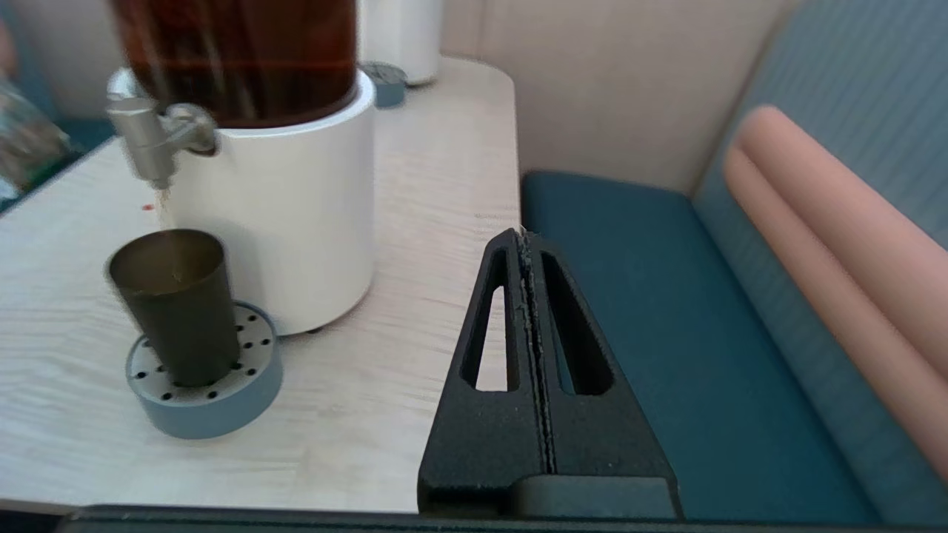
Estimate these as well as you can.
**Question:** If the image were rotated by two quarter turns, would the cup sit on the left or right?
**Answer:** Right.

**Question:** To centre the tap by extending the frame, which side should I extend, right or left?
**Answer:** Left.

**Question:** Starting from the middle of the photo, should the arm slide right or left to avoid the cup?
**Answer:** Right.

**Question:** Suppose the tap moved straight down the image without any sideways drift. Would it end up in the right half of the frame?
**Answer:** No.

